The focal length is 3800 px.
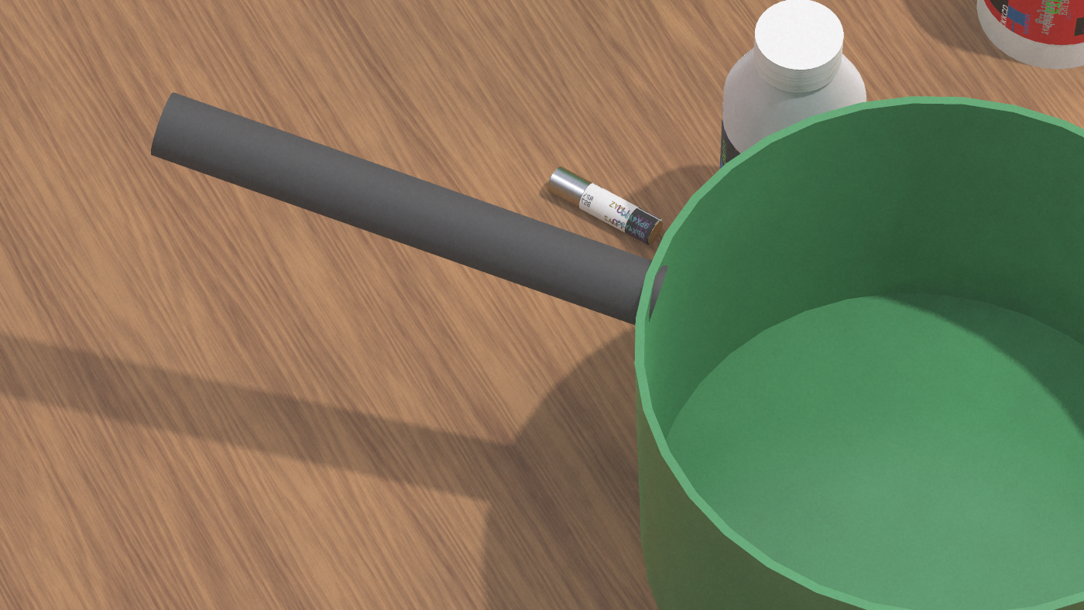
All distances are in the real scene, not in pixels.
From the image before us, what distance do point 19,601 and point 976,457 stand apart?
0.335 metres

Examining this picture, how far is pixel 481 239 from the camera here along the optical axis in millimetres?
1234

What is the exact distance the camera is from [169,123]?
1235mm

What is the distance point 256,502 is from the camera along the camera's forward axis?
132.3cm

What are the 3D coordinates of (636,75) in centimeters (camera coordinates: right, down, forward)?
(3.5, -8.6, 142.2)

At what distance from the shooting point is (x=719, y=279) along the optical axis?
4.273 ft

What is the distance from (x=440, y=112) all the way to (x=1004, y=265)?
0.728 ft

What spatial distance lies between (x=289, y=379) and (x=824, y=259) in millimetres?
194

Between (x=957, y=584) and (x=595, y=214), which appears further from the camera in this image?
(x=595, y=214)

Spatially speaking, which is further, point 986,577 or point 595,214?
point 595,214

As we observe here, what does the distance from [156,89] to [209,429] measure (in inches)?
5.96

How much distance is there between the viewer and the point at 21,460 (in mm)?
1334

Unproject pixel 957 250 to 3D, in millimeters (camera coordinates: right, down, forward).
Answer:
(146, -19, 1338)

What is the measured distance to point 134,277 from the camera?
1.375m

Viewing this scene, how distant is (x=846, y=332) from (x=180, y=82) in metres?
0.270

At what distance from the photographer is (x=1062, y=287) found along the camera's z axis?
4.370 ft

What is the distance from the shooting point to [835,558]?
51.30 inches

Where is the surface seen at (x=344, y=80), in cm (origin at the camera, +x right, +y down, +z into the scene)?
(-7.4, -8.4, 142.2)

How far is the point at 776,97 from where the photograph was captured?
4.245ft

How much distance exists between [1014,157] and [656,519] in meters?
0.177
